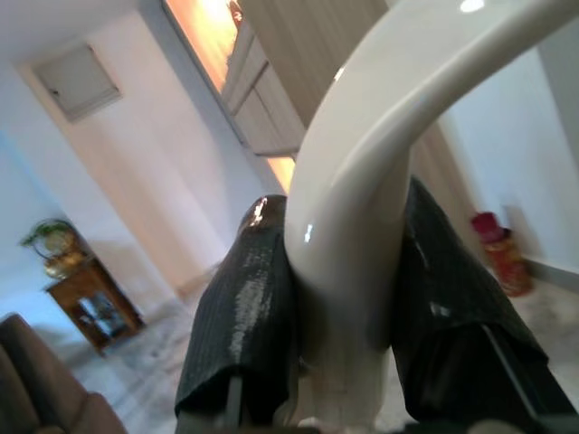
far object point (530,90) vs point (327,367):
point (530,90)
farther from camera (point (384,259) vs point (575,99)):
point (575,99)
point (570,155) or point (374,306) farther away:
point (570,155)
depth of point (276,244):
0.067 meters
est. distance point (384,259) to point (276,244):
0.019 meters
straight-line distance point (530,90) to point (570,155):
0.189 meters
